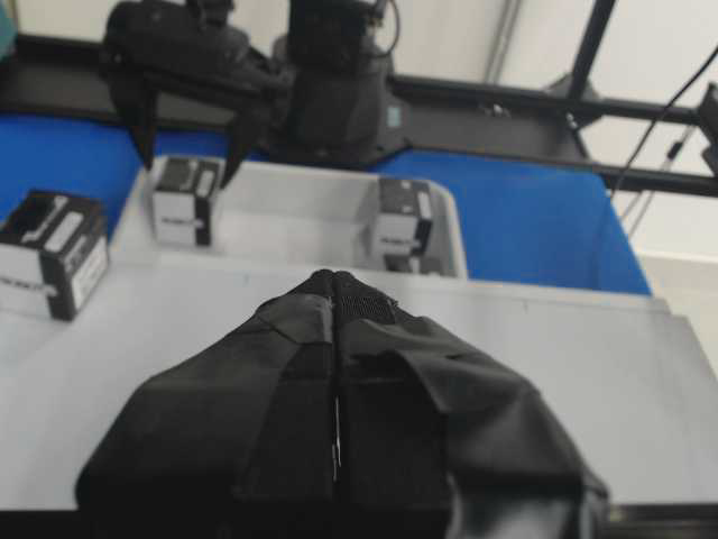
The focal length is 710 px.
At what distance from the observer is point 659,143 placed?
1.590 metres

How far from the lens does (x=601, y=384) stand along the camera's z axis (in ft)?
1.512

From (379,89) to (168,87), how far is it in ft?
1.006

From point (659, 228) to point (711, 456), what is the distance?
5.012ft

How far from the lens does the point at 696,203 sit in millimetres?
1771

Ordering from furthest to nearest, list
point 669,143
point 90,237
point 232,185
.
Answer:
point 669,143 > point 232,185 > point 90,237

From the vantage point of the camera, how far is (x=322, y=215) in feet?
2.223

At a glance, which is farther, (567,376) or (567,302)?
(567,302)

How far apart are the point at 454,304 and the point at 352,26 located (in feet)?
1.052

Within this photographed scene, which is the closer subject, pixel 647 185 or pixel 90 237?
pixel 90 237

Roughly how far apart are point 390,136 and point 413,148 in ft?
0.093

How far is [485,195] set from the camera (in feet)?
2.393

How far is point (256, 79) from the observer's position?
0.500 meters

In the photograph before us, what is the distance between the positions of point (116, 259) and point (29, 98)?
38.1 cm

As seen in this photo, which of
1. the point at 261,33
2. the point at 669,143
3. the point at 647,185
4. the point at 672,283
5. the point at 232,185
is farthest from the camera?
the point at 672,283

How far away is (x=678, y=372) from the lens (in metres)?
0.477

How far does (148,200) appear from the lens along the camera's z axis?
0.617m

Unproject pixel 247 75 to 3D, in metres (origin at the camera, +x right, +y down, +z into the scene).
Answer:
(-0.068, -0.131, 0.496)

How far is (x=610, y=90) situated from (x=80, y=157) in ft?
4.010

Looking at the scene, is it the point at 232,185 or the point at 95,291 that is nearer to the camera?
the point at 95,291

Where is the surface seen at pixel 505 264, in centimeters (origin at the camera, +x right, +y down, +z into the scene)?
(14.5, 0.0, 64.5)

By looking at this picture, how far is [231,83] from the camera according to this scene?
0.496m

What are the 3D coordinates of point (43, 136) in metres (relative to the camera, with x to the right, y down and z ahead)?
(-0.306, -0.129, 0.721)
